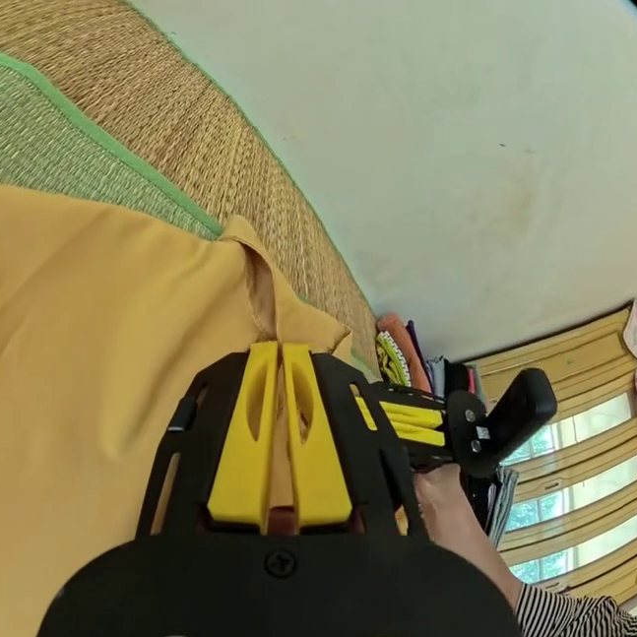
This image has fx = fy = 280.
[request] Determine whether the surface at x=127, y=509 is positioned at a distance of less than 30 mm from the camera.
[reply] no
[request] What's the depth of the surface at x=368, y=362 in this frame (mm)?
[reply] 728
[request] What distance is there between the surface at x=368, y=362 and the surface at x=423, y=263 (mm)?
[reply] 369
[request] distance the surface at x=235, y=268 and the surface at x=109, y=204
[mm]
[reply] 98
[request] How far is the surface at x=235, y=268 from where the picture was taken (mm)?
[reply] 196
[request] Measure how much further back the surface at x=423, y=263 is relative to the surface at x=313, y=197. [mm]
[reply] 250
